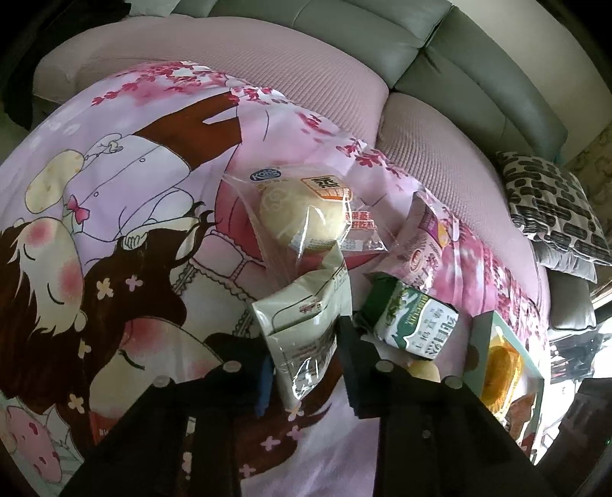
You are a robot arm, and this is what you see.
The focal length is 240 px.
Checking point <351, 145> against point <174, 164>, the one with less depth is point <174, 164>.
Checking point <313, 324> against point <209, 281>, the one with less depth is point <313, 324>.
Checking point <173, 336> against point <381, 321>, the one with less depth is point <173, 336>.
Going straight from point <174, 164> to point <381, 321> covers 179 millimeters.
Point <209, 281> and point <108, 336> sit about 74 millimeters from each other.
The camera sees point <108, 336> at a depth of 95 millimeters.
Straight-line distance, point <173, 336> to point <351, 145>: 244 millimeters.
